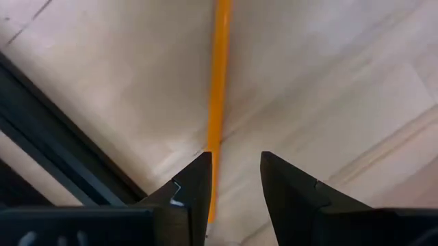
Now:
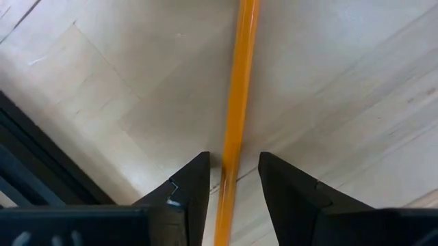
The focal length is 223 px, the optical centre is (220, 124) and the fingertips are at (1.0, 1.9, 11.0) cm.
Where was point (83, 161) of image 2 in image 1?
[103, 143]
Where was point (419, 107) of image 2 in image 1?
[361, 74]
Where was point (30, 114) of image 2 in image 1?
[46, 91]
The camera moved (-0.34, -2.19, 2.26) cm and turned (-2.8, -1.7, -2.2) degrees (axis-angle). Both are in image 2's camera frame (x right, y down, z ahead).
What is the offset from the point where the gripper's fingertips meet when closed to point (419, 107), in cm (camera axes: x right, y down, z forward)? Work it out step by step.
Same point in image 1: (361, 74)
Lens distortion: small
With the camera's turn undone = (361, 74) rotated by (2.8, 1.7, 2.2) degrees = (374, 67)
Parallax in x = 374 − 419 = -45 px
Pixels from centre = 374 − 220 = 154 px
Depth = (focal length × move right − pixels from centre × move ahead) / parallax = (223 × (-0.34) − 154 × 2.26) / (-45) = (-75.82 − 348.04) / (-45) = -423.86 / (-45) = 9.4 cm
Right of the camera = (x − centre x) × depth / focal length = (419 − 220) × 9.4 / 223 = 8.4 cm
Down from the camera = (y − centre y) × depth / focal length = (107 − 124) × 9.4 / 223 = -0.7 cm
From the fingertips = (right, down, depth) − fingertips = (8.4, -0.7, 9.4) − (1.0, 1.9, 11.0) = (7.4, -2.6, -1.6) cm
Between the fingers? no
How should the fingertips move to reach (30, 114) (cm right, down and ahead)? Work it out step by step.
Same point in image 1: (46, 91)
Lens distortion: small
With the camera's turn undone = (46, 91) rotated by (2.8, 1.7, 2.2) degrees = (56, 74)
Parallax in y = 74 − 114 = -40 px
Pixels from centre = 74 − 124 = -50 px
Depth = (focal length × move down − pixels from centre × move ahead) / parallax = (223 × (-2.19) − (-50) × 2.26) / (-40) = (-488.37 − (-113)) / (-40) = -375.37 / (-40) = 9.4 cm
Right of the camera = (x − centre x) × depth / focal length = (30 − 220) × 9.4 / 223 = -8.0 cm
Down from the camera = (y − centre y) × depth / focal length = (114 − 124) × 9.4 / 223 = -0.4 cm
From the fingertips = (right, down, depth) − fingertips = (-8.0, -0.4, 9.4) − (1.0, 1.9, 11.0) = (-9.0, -2.3, -1.6) cm
Between the fingers? no
